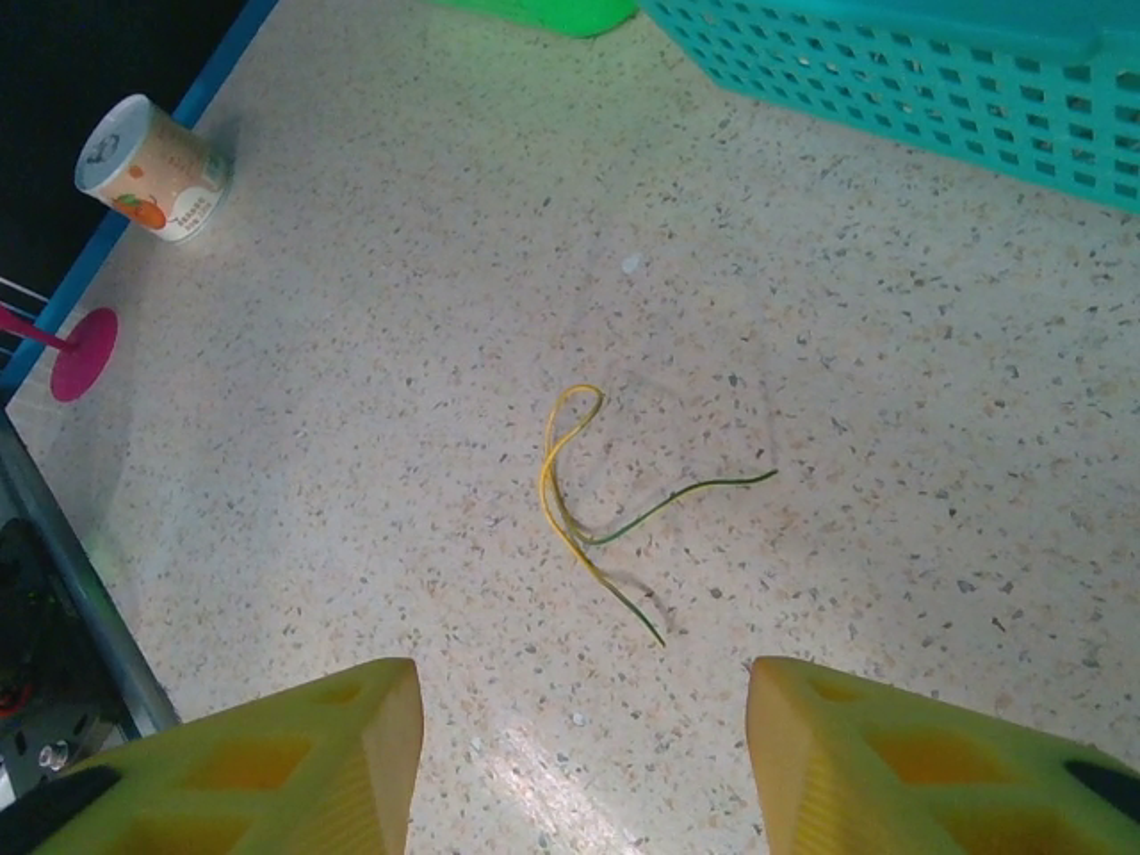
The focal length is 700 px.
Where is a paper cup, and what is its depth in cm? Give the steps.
Position in the image: (148, 168)
Edge pixels: (95, 131), (209, 214)
Size in pixels = sqrt((209 - 95)**2 + (214 - 131)**2) = 141 px
Real size ~ 8.9 cm
Depth = focal length * real size / size in pixels = 700 * 8.9 / 141 = 44.2 cm
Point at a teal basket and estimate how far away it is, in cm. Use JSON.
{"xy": [1019, 88], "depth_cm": 16.6}
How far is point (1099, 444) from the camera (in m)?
0.187
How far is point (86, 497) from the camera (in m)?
0.435
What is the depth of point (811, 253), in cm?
24.8
